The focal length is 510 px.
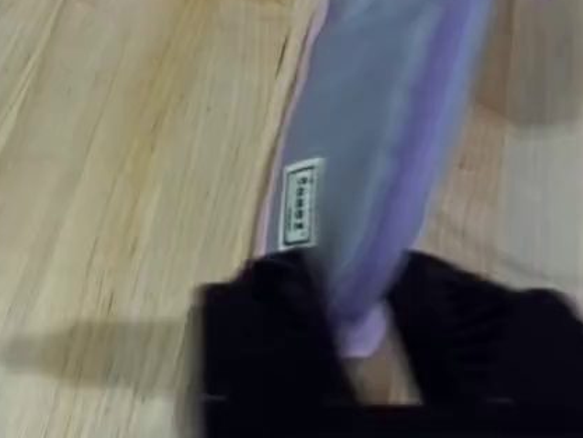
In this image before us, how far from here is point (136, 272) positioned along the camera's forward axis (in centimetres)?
25.6

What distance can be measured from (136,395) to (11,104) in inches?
6.91

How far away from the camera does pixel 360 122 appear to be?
216 millimetres

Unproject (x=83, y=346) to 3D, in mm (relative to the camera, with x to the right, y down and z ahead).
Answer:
(-103, 63, 241)

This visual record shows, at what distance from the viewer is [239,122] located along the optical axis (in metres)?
0.29

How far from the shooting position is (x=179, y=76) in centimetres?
29.4

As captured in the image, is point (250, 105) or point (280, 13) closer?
point (250, 105)

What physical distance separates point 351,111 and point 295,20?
4.95 inches

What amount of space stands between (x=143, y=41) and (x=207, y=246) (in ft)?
0.43

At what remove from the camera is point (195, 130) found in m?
0.28

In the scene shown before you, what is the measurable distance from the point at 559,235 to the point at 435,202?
2.74 inches

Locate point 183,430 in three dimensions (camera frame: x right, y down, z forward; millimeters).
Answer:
(-51, 101, 237)

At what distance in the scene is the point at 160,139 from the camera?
280 mm

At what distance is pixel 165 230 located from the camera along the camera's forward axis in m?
0.27

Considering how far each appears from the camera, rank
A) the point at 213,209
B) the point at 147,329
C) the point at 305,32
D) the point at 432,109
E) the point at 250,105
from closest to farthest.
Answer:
the point at 432,109 → the point at 147,329 → the point at 213,209 → the point at 250,105 → the point at 305,32

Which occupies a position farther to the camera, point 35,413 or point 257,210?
point 257,210

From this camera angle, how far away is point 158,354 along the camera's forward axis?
0.25 metres

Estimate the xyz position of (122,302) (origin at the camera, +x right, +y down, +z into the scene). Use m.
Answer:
(-0.086, 0.043, 0.250)

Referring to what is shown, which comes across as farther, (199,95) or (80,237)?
(199,95)

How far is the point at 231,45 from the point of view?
1.001ft

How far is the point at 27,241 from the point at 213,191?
4.00 inches

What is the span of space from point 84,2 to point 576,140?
30.4 centimetres

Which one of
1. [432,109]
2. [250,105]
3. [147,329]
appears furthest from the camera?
[250,105]
